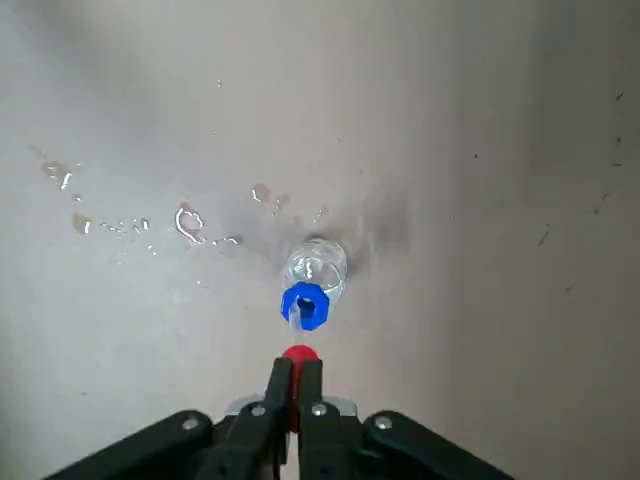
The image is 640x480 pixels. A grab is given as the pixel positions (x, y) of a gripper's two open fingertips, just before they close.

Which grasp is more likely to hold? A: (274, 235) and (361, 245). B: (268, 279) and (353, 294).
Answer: B

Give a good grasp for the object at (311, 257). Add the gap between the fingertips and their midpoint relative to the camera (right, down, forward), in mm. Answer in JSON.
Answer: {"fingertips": [[275, 278], [346, 303]], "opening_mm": 58, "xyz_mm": [-8, 38, 300]}

